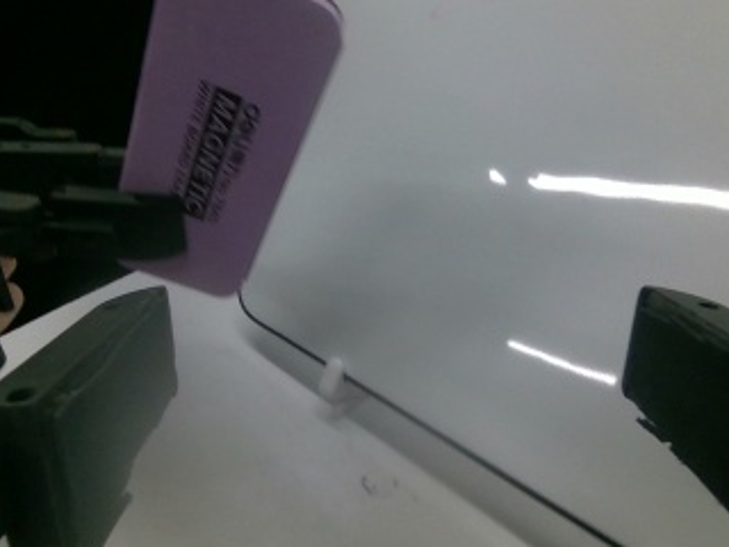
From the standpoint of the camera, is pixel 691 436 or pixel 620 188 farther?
pixel 620 188

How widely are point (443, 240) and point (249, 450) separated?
0.160m

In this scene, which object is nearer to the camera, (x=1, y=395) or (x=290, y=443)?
(x=1, y=395)

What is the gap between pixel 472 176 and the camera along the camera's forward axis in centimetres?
23.8

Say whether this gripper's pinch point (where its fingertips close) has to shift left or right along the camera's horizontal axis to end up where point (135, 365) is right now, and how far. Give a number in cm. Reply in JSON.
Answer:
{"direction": "left", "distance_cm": 4.1}

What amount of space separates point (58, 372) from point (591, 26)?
233 mm

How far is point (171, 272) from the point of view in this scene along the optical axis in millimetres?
177

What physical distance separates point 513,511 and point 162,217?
0.189 metres

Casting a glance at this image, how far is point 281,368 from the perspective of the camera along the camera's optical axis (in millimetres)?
333

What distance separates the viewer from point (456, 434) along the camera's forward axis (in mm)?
222

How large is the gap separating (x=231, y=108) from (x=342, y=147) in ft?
0.528

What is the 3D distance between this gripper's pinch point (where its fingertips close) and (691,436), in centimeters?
6.0

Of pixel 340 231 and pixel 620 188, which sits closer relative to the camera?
pixel 620 188

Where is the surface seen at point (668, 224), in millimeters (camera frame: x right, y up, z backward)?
(108, 17, -178)

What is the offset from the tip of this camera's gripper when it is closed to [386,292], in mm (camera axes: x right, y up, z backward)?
(5, -4, -149)

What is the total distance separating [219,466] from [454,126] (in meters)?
0.222

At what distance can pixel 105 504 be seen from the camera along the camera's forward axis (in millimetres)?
67

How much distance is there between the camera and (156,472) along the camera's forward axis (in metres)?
0.279

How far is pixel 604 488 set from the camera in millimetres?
179

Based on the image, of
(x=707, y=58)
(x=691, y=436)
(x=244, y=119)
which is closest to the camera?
(x=691, y=436)

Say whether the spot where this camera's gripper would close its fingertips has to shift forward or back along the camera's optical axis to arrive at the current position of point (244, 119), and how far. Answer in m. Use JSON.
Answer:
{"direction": "forward", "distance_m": 0.041}

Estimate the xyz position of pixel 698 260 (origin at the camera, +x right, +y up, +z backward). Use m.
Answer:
(0.113, 0.004, -0.170)

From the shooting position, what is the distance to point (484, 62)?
0.245m

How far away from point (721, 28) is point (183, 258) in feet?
0.683

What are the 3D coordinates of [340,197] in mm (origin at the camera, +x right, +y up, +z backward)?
(-15, 46, -300)

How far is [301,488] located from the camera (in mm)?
251

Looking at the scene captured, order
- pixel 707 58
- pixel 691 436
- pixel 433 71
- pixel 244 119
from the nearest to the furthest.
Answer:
1. pixel 691 436
2. pixel 244 119
3. pixel 707 58
4. pixel 433 71
